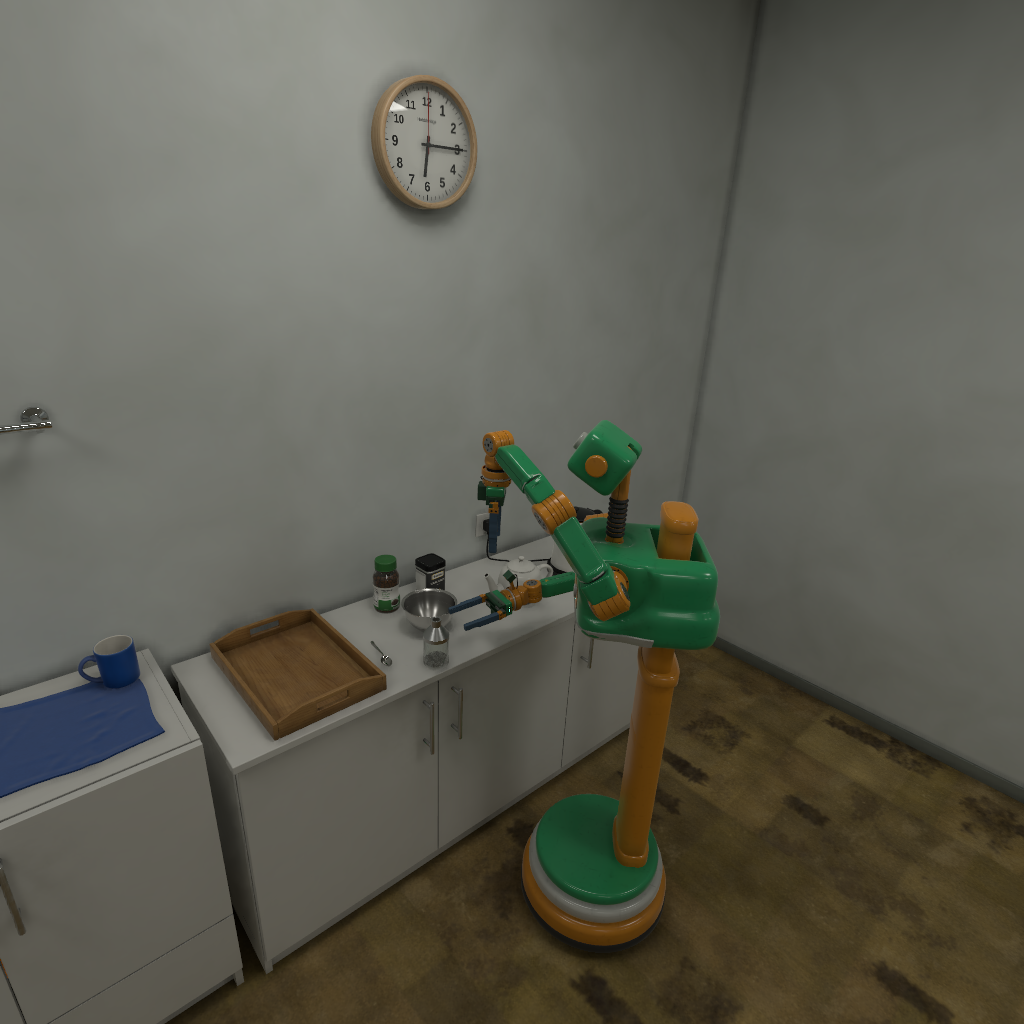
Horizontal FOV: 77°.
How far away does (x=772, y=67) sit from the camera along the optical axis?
7.791 feet

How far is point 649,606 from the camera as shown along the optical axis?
141.2 centimetres

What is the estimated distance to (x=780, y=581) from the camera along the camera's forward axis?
9.292ft

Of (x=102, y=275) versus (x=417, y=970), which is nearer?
(x=102, y=275)

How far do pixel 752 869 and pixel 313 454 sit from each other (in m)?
1.840

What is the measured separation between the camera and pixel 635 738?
5.441ft

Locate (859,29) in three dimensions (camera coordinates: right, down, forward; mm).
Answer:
(1157, -1606, 2154)

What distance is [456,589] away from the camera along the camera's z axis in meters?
2.104

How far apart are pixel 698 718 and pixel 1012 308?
1.810 m

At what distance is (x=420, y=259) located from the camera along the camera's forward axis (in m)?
1.788

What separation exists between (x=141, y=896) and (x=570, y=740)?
134.0 centimetres

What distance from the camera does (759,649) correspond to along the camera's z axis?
2.990m

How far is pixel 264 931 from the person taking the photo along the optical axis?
5.246ft

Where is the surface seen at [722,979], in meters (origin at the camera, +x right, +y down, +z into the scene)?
(0.560, 1.243, 1.720)

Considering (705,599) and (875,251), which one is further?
(875,251)

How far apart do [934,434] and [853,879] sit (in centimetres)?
149.9

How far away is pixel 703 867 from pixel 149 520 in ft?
6.208

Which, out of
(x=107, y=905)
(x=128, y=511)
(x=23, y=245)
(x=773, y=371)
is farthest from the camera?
(x=773, y=371)

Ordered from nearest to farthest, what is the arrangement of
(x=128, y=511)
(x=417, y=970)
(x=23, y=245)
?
(x=23, y=245) < (x=128, y=511) < (x=417, y=970)

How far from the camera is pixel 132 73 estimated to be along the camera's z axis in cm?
125.5

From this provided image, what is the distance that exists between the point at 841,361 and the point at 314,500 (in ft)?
6.478

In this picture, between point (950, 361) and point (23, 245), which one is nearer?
point (23, 245)

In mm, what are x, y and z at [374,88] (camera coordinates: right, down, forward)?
(-332, -1022, 1561)
